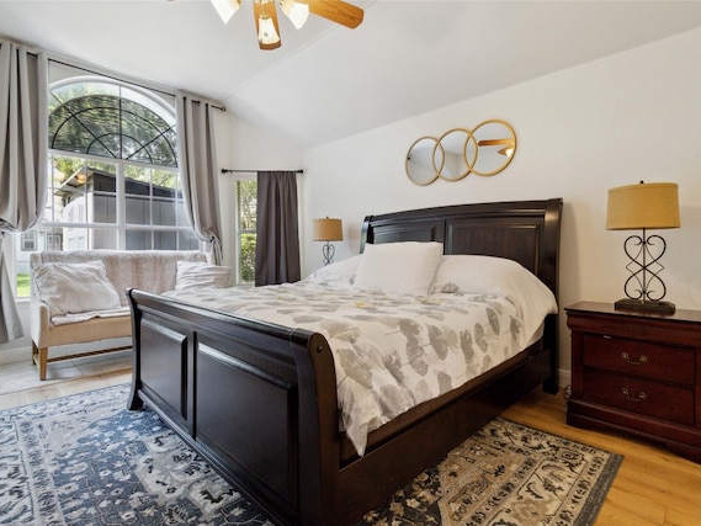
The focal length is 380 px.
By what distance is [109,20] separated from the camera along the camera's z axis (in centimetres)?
321

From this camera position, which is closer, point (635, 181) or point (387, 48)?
point (635, 181)

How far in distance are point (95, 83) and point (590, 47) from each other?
185 inches

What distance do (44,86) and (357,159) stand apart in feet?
10.1

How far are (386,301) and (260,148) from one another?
367 cm

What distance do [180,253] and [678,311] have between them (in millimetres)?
4465

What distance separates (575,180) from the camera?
271cm

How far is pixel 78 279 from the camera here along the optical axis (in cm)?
348

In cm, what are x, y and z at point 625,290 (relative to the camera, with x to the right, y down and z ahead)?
(186, 18, 246)

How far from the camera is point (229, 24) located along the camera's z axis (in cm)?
318

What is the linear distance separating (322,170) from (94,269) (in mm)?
2723

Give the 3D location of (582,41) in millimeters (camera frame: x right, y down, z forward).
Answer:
(1572, -1501, 2475)

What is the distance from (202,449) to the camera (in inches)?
67.7

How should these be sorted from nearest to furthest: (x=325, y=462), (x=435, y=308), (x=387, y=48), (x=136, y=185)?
(x=325, y=462), (x=435, y=308), (x=387, y=48), (x=136, y=185)

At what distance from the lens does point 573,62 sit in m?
2.65

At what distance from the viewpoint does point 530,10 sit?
7.84 ft

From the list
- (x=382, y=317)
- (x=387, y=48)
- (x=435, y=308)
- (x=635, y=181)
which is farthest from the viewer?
(x=387, y=48)

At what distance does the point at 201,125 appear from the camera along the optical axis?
15.3ft

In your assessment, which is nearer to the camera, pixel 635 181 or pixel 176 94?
pixel 635 181

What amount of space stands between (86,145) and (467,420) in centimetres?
453

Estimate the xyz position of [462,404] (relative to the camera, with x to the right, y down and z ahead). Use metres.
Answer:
(0.52, 0.66, 1.72)

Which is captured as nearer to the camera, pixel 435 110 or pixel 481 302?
pixel 481 302

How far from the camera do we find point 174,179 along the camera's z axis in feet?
15.5
